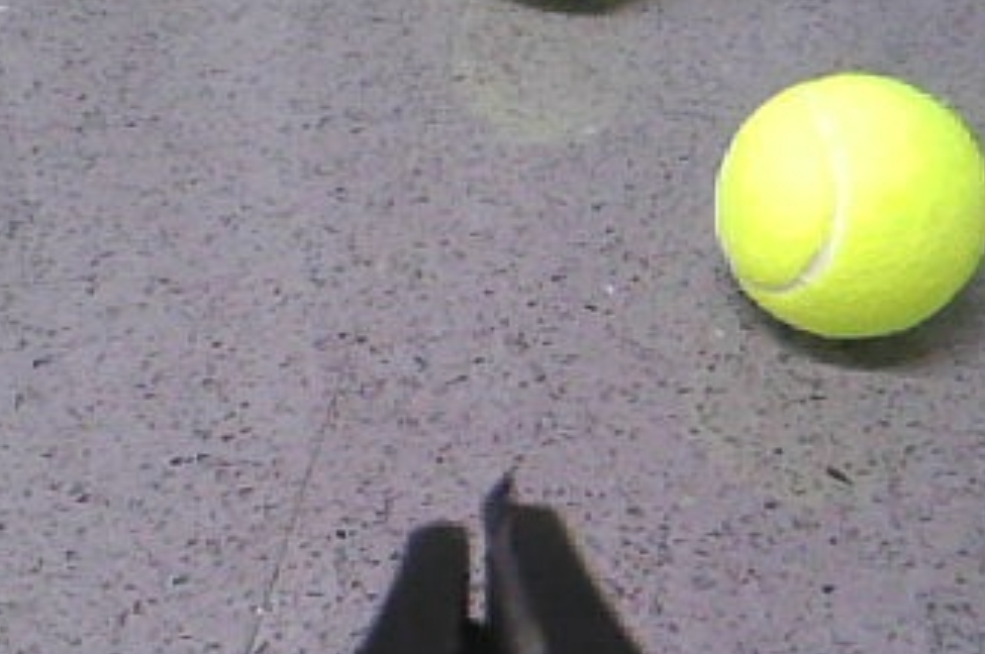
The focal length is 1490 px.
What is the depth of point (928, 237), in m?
0.355
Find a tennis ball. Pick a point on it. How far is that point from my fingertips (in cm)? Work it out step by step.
Where the fingertips would meet: at (498, 628), depth ~ 11.7 cm
Tennis ball: at (850, 207), depth ~ 35.3 cm
Ahead = object depth - fingertip depth = 35.3 - 11.7 = 23.6 cm
Right of the fingertips ~ 8.9 cm
Down from the fingertips ~ -3.5 cm
Total distance = sqrt(ahead**2 + right**2 + down**2) = sqrt(23.6**2 + 8.9**2 + (-3.5)**2) = 25.5 cm
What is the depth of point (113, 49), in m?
0.489
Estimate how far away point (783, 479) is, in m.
0.351
